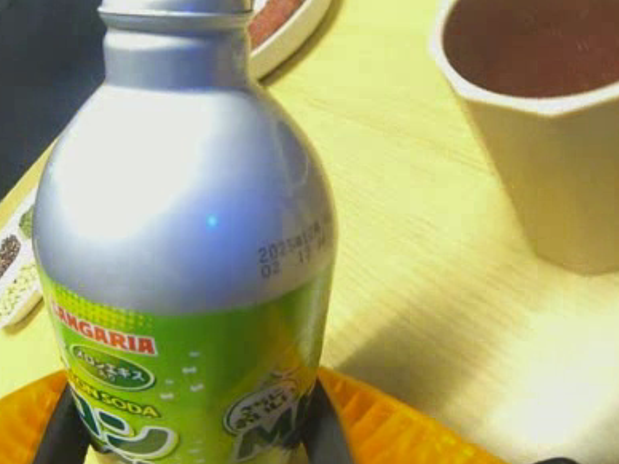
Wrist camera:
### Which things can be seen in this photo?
Metal bottle, cup, table, pale dishes, gripper

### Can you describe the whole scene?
A silver metal bottle with a green melon soda label stands in the foreground, between the orange and black parts of a gripper. Behind it is a light wooden table with a faceted cream cup on the right. Parts of pale dishes show at the top and left, one with something reddish on it and the other with small green and dark bits.

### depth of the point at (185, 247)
About 8.1 centimeters.

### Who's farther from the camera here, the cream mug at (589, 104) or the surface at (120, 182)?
The cream mug at (589, 104) is farther.

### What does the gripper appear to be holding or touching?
A silver bottle with a green label

